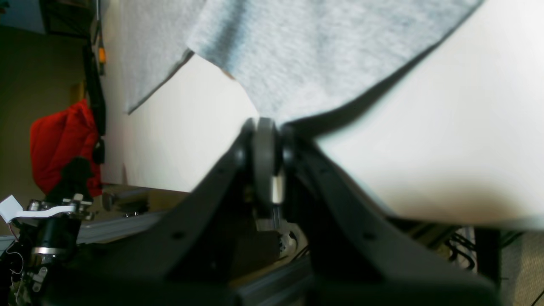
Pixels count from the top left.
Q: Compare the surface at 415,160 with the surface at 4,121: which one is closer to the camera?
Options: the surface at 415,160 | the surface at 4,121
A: the surface at 415,160
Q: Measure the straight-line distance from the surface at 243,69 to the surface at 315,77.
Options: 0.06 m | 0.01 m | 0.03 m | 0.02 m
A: 0.06 m
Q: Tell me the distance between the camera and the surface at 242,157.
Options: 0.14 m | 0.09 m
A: 0.09 m
